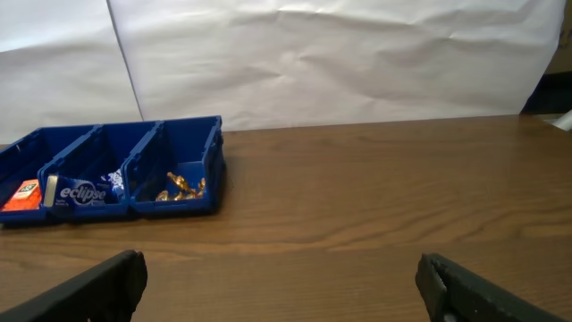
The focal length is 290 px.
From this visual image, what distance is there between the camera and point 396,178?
439 millimetres

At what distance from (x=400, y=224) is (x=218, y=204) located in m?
0.239

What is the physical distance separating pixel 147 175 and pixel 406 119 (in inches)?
19.99

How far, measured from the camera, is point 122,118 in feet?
1.942

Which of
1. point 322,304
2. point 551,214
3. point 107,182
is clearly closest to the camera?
point 322,304

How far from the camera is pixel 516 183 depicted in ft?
1.355

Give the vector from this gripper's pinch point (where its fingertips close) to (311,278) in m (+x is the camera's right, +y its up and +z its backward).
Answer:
(0.027, -0.086, -0.195)

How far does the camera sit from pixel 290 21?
0.514 metres

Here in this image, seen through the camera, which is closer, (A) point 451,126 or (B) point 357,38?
(B) point 357,38

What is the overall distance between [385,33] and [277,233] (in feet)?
1.361

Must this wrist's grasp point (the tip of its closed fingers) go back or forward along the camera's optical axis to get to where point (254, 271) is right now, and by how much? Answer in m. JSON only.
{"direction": "forward", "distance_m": 0.206}

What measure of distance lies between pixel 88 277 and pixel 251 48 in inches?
20.45

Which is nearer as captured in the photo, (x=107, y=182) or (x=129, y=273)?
(x=129, y=273)

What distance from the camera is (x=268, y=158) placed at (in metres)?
0.510

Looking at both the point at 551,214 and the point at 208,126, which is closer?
the point at 551,214

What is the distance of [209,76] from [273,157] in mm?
203

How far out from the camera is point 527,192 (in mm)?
394

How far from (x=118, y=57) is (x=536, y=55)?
793mm

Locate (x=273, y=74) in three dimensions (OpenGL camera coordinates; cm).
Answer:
(-2.2, 16.9, -55.8)

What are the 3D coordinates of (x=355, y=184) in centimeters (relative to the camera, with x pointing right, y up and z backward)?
(10.4, -3.1, -43.1)

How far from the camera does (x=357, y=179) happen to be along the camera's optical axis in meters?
0.442

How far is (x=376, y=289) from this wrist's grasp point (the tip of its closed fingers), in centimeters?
22.0

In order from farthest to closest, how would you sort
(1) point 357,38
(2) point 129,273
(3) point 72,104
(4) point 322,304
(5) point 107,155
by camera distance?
(3) point 72,104
(1) point 357,38
(5) point 107,155
(4) point 322,304
(2) point 129,273

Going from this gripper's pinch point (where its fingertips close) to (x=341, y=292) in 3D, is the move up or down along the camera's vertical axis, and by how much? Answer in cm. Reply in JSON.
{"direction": "down", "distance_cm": 9.3}

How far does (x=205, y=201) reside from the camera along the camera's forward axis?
0.358 meters

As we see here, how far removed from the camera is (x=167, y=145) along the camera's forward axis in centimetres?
46.7

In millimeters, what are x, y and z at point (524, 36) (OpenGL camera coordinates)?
(449, 238, -543)
